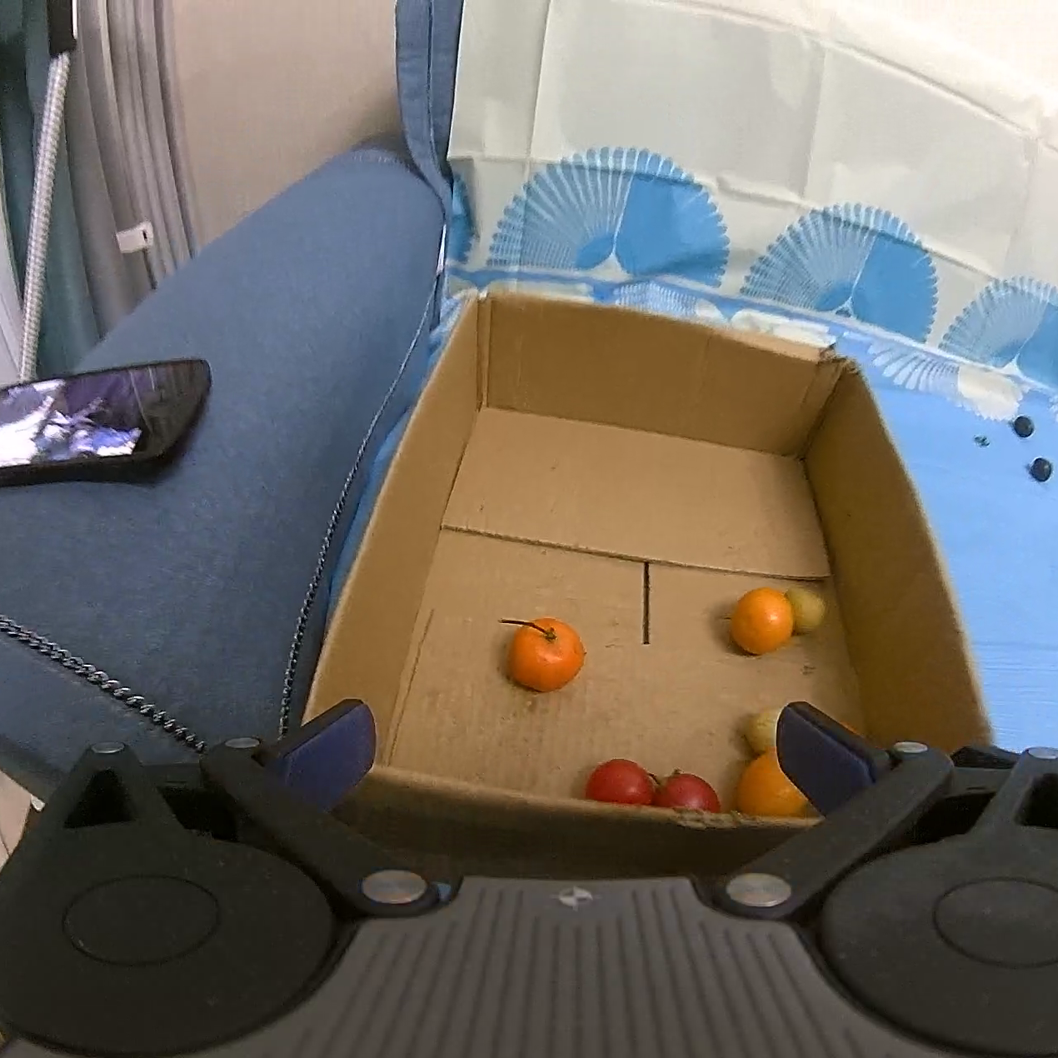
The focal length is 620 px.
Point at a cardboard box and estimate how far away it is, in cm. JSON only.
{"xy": [613, 471], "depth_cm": 44.6}
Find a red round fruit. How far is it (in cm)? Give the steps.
Pixel: (622, 784)
Opposite edges: (589, 778), (654, 783)
Apparent size = √((654 − 589)² + (783 − 778)²) = 65 px
Actual size ≈ 3.1 cm
Depth = focal length × actual size / apparent size = 620 × 3.1 / 65 = 29.6 cm
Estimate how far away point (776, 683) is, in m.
0.347
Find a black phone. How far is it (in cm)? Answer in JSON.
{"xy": [113, 422], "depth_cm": 22.2}
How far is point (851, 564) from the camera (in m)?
0.381
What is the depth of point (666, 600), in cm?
38.1
